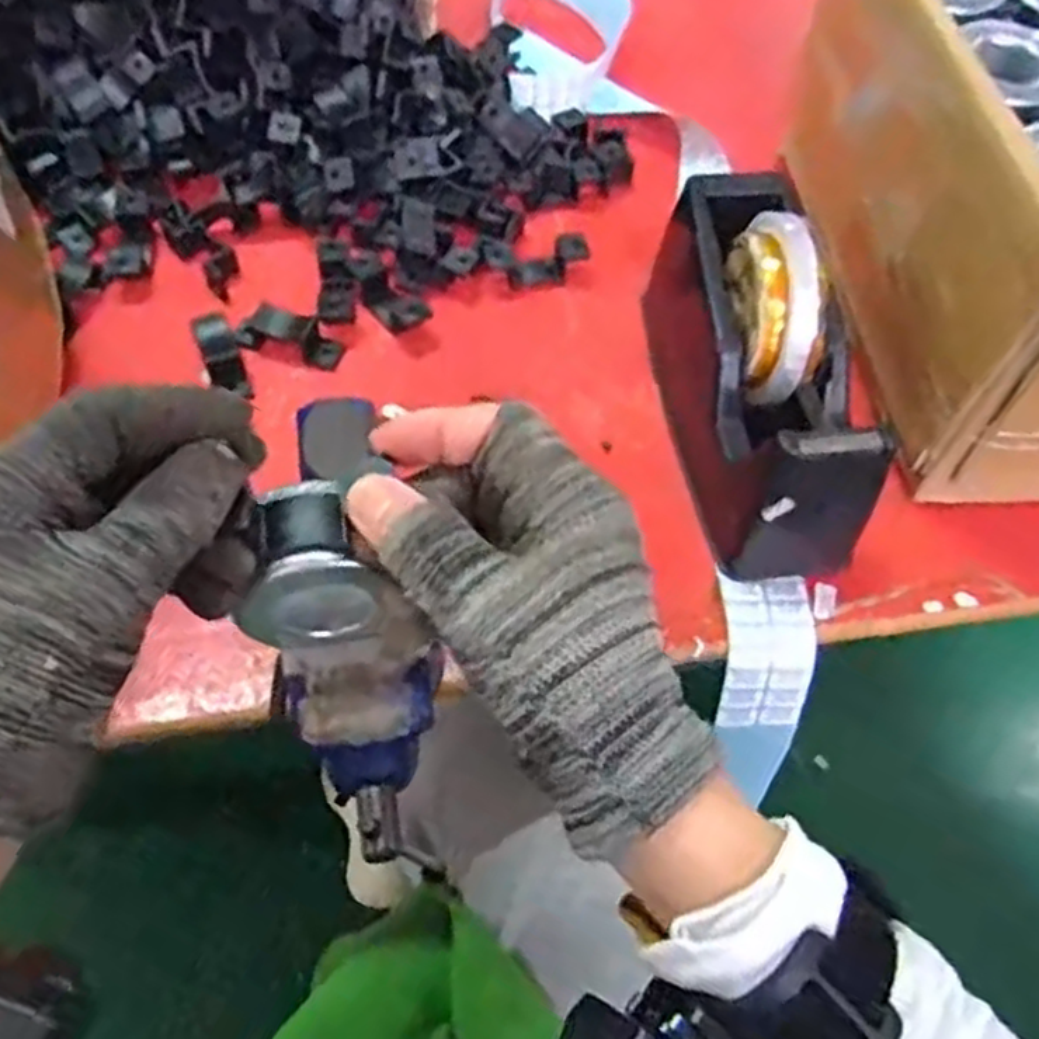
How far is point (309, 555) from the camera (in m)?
0.31
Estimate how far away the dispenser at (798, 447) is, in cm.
48.3
